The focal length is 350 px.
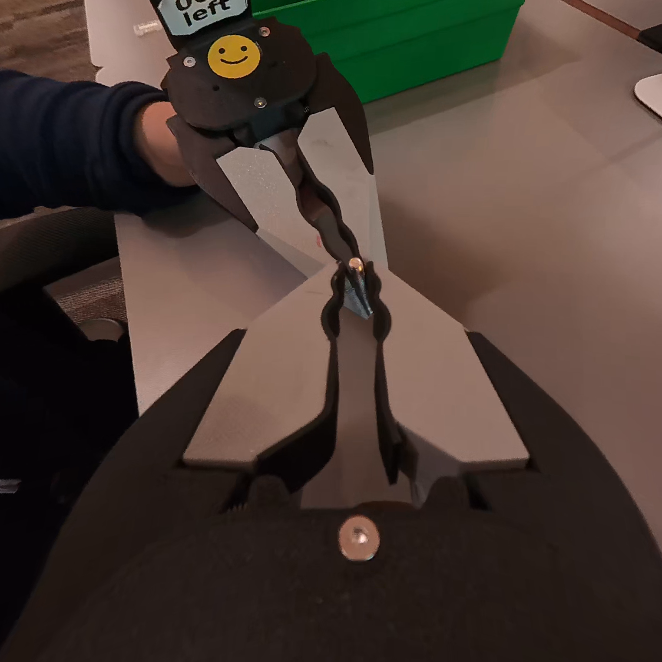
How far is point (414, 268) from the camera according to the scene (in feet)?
0.828

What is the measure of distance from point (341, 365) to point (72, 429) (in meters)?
0.203

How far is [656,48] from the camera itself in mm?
337

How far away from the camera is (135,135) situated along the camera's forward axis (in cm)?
25.6

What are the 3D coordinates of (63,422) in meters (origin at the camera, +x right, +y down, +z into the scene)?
(-0.189, 0.062, 0.274)

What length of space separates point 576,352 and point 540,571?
20.8cm

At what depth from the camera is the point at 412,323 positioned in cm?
9.7

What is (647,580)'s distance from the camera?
4.9 centimetres

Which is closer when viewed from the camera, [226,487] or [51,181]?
[226,487]

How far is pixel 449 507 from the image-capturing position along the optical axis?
2.29 inches

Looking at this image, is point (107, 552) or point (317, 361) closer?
point (107, 552)

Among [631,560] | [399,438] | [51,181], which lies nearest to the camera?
[631,560]

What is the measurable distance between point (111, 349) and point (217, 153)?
1.204 feet

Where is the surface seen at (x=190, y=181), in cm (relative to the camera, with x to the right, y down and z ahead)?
(-11.2, -12.3, 28.1)

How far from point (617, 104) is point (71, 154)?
0.484 metres

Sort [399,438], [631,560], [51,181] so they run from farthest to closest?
[51,181], [399,438], [631,560]

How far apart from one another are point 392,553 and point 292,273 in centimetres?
22.9

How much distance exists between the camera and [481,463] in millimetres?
64

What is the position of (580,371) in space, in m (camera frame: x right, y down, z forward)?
(0.154, 0.024, 0.207)

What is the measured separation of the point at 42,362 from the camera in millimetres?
290

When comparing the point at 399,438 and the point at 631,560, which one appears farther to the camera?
the point at 399,438

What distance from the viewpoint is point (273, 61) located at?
0.163m

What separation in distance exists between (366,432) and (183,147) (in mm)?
178
